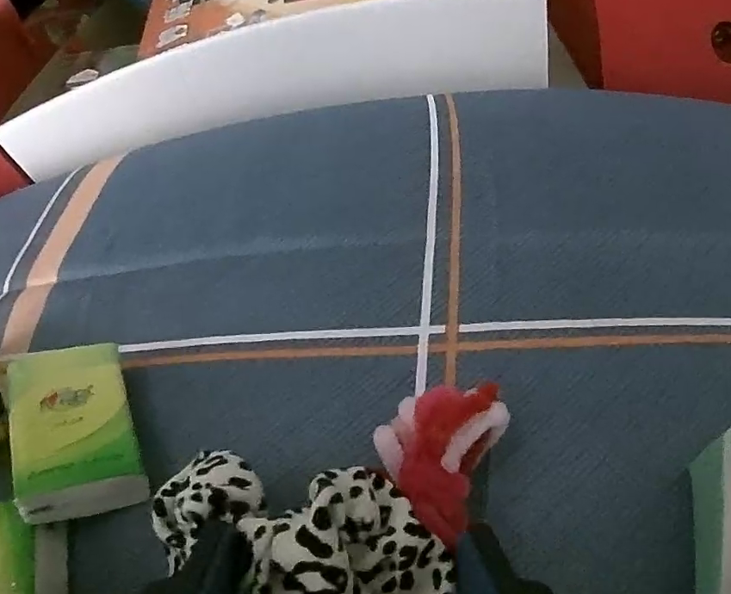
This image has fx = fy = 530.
Of point x=436, y=44 and point x=180, y=17, the one with the larger depth is point x=180, y=17.
Out of point x=77, y=485 and point x=459, y=182, closest to the camera is point x=77, y=485.
The camera's distance to point x=542, y=40 comes out to 27.5 cm.
